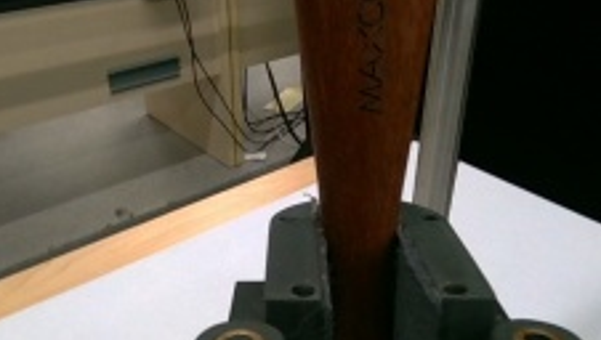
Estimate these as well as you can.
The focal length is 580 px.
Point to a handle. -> (368, 99)
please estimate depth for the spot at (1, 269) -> approximately 1387 mm
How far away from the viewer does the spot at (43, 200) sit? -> approximately 1658 mm
